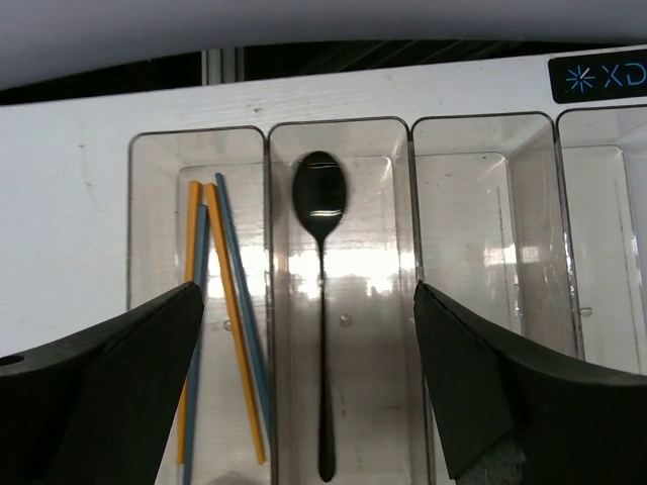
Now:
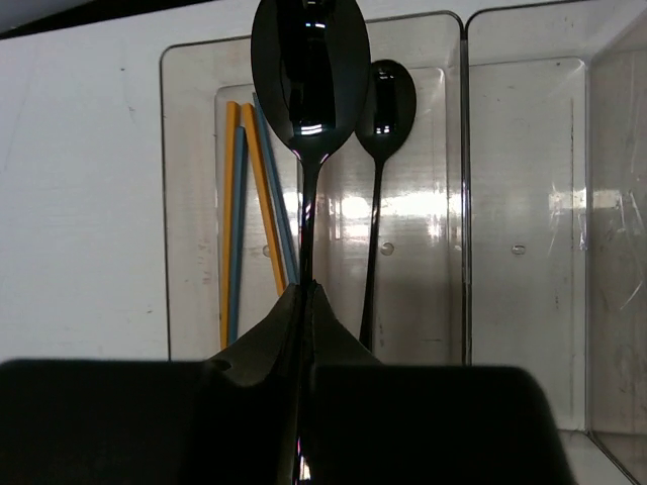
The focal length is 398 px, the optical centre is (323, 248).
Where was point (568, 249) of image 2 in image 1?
[506, 315]
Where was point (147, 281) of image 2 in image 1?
hidden
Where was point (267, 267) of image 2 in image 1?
[228, 341]
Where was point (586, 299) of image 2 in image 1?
hidden
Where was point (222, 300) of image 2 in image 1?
hidden
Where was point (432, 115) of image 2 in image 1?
[382, 198]
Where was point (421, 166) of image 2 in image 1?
[374, 243]
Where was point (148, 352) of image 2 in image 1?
hidden
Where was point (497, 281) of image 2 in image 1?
hidden
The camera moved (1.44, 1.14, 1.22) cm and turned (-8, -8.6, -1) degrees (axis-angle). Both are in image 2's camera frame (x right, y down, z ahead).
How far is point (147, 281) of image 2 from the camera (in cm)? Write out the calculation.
Same point in image 1: hidden, so can't triangulate
Estimated depth ≈ 28.8 cm
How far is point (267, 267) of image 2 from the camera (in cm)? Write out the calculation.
Same point in image 1: (228, 341)
Lens distortion: small
Corrected for the turn = (228, 341) rotated by (8, 8.6, 1) degrees = (290, 281)
Parallax in x = 290 - 267 = 23 px
Pixels from centre = 290 - 323 = -33 px
Depth = (focal length · move right - pixels from centre · move ahead) / parallax = (398 · 1.44 - (-33) · 1.22) / 23 = (573.12 - (-40.26)) / 23 = 613.38 / 23 = 26.7 cm
